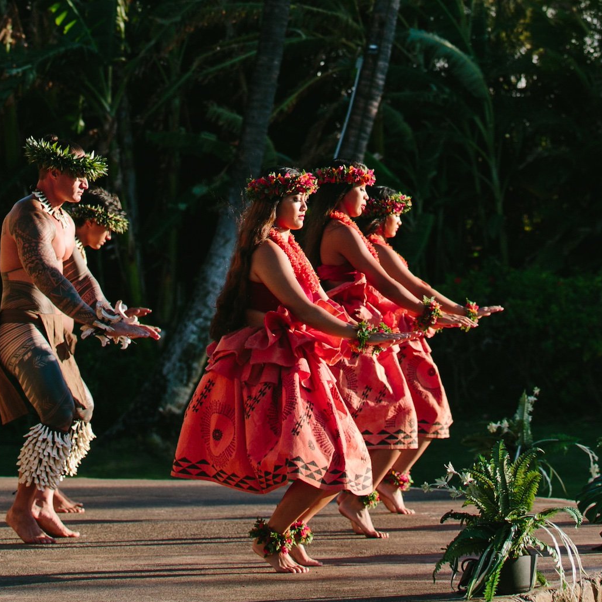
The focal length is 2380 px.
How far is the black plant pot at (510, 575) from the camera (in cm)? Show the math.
Edge pixels: (459, 579), (536, 570)
Physical size ≈ 26.5 cm
Size in the image = √((536 - 459)² + (579 - 570)²) = 78 px
Depth = focal length · physical size / size in the image = 2380 · 26.5 / 78 = 808.6 cm
